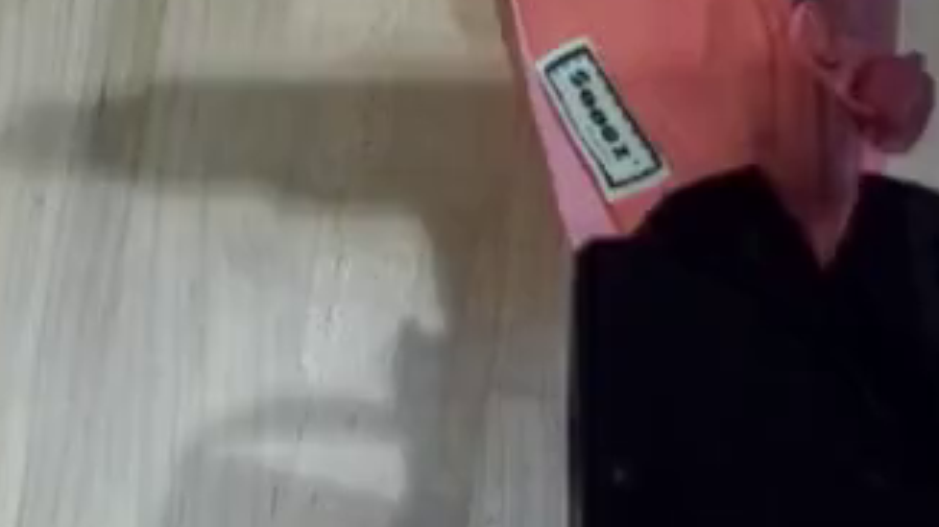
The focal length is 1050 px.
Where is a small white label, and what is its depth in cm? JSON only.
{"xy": [612, 145], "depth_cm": 20.8}
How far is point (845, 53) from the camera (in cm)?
18.1
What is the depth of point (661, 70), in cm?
19.8
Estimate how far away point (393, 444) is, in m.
0.260
